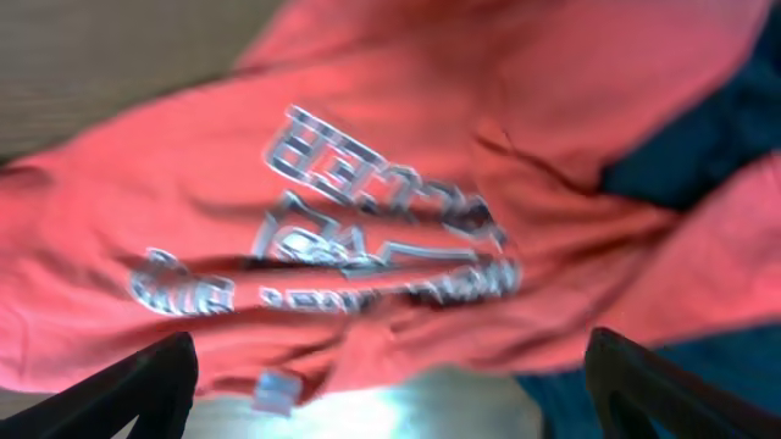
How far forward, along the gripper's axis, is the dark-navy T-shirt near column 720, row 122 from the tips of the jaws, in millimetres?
209 millimetres
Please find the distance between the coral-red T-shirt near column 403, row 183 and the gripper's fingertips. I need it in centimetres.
19.9 centimetres
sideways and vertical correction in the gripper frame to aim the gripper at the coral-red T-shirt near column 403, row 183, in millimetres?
right: 10 millimetres / down: 25 millimetres
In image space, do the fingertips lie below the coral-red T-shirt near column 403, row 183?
yes
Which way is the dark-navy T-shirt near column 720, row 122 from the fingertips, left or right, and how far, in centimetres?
right: 23.3 centimetres
